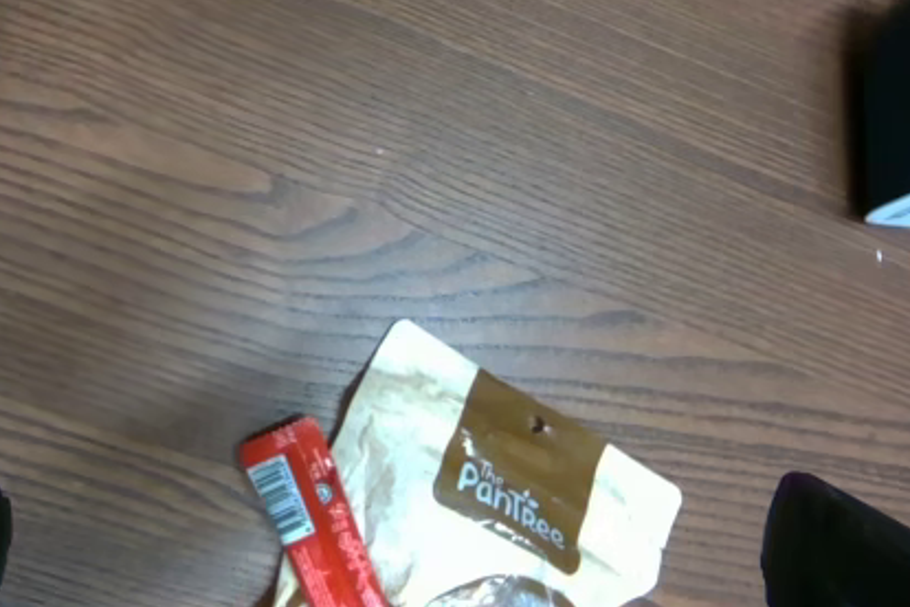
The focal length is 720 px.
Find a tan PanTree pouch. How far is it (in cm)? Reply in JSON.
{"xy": [515, 520], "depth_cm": 28.7}
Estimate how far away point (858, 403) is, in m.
0.357
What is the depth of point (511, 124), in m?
0.337
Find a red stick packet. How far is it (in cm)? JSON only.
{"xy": [286, 456], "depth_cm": 28.2}
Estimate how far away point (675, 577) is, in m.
0.325
